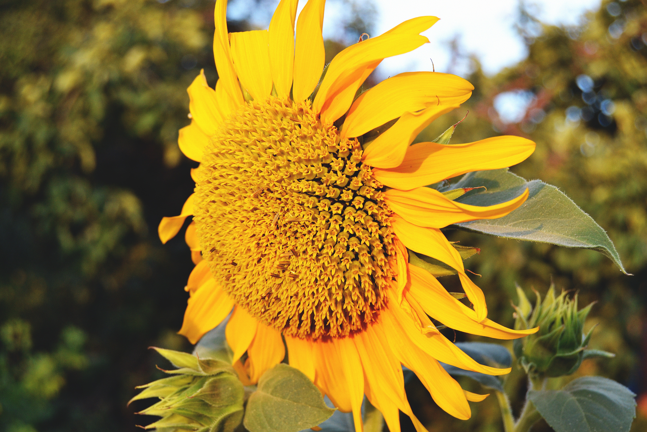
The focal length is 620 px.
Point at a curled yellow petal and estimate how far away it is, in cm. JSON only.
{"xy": [453, 161], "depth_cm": 28.1}
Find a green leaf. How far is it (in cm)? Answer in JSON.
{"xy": [533, 214], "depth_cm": 29.1}
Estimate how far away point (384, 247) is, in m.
0.308
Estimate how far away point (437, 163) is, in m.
0.283
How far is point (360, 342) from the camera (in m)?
0.328
